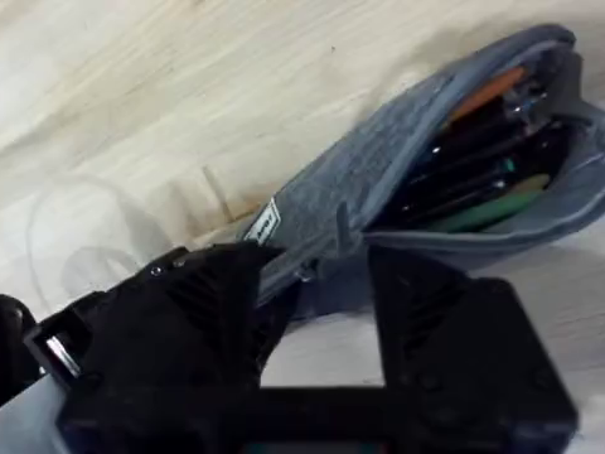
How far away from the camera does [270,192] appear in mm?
321

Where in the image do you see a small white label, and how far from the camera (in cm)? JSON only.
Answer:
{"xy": [264, 226], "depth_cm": 27.9}

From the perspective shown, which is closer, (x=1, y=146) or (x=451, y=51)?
(x=451, y=51)

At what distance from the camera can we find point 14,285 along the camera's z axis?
0.440 metres

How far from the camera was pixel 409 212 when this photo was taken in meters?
0.258

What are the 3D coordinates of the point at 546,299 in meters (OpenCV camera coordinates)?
(0.143, 0.043, 0.269)

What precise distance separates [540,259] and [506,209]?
0.166 ft

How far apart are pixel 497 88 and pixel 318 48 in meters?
0.112

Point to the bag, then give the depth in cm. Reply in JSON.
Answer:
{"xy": [434, 189], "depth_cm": 25.0}

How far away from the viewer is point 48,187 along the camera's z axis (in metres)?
0.398

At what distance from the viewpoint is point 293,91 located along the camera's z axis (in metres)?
0.299

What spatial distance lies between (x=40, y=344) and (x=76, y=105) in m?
0.209

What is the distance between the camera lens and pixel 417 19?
10.34 inches

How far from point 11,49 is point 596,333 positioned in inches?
18.63

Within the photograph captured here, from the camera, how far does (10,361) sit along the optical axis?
28.1 centimetres

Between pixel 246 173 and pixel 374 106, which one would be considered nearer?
pixel 374 106

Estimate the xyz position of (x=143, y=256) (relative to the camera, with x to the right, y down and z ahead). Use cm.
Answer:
(-12.9, 2.4, 37.5)

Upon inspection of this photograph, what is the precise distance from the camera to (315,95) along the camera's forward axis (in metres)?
0.295

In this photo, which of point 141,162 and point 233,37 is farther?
point 141,162
